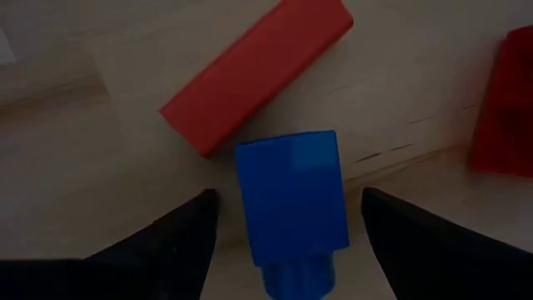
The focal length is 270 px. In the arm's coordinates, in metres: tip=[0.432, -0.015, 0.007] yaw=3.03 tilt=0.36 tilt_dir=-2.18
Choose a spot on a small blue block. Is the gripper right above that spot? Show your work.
Small blue block: pixel (287, 165)
Where the gripper would land: (293, 199)
Gap right in the image ~ -0.009 m
Gap up in the image ~ 0.016 m
Image right, in the arm's axes = (cos(yaw), sin(yaw)) = (cos(3.03), sin(3.03)) = (-0.994, 0.111)
Image up, in the arm's axes = (-sin(yaw), cos(yaw)) = (-0.111, -0.994)
Move = gap right * image right + gap up * image up = -0.009 * (-0.994, 0.111) + 0.016 * (-0.111, -0.994) = (0.007, -0.017) m
Goal = tip + move = (0.432, -0.015) + (0.007, -0.017) = (0.439, -0.032) m
Distance to move = sqrt(0.007**2 + (-0.017)**2) = 0.018 m
Lined up (within 0.02 m)? 0.018 < 0.02, so yes
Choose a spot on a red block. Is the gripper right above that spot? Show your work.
Red block: pixel (302, 26)
Where the gripper would land: (293, 199)
Gap right in the image ~ 0.001 m
Gap up in the image ~ 0.064 m
Image right, in the arm's axes = (cos(yaw), sin(yaw)) = (cos(3.03), sin(3.03)) = (-0.994, 0.111)
Image up, in the arm's axes = (-sin(yaw), cos(yaw)) = (-0.111, -0.994)
Move = gap right * image right + gap up * image up = 0.001 * (-0.994, 0.111) + 0.064 * (-0.111, -0.994) = (-0.008, -0.064) m
Goal = tip + move = (0.432, -0.015) + (-0.008, -0.064) = (0.424, -0.079) m
Distance to move = sqrt((-0.008)**2 + (-0.064)**2) = 0.064 m
Lined up (within 0.02 m)? 0.064 >= 0.02, so no
